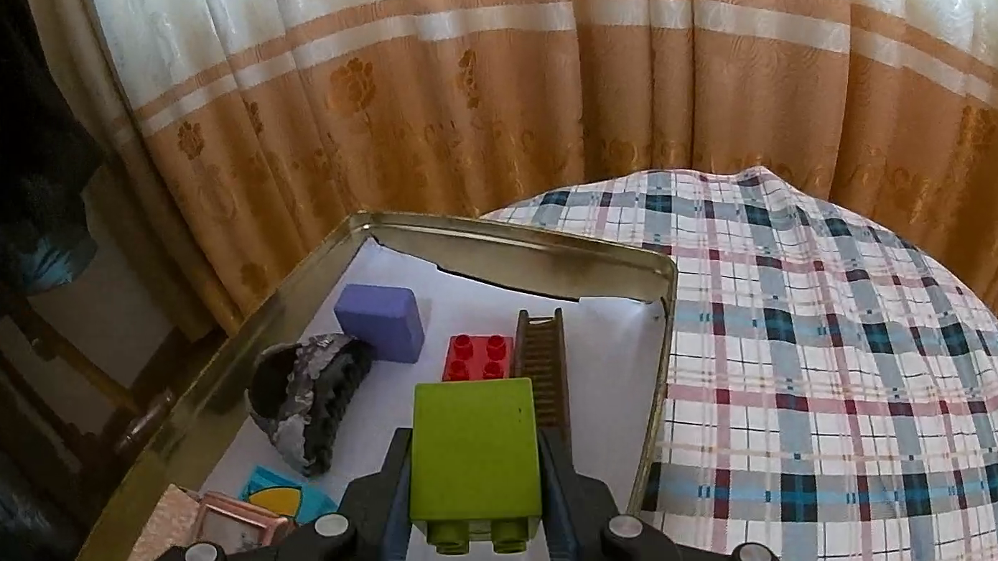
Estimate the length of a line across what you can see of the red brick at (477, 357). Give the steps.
True size ≈ 3.1 cm
Opposite edges: (445, 357), (511, 357)
Size in pixels = 511 - 445 = 66 px
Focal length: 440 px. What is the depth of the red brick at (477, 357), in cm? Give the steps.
Distance from the camera = focal length × true size / size in pixels = 440 × 3.1 / 66 = 20.7 cm
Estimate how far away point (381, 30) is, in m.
0.510
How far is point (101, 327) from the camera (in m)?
0.938
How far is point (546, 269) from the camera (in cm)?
24.4
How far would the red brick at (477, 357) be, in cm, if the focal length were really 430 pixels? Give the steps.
Distance from the camera = focal length × true size / size in pixels = 430 × 3.1 / 66 = 20.2 cm
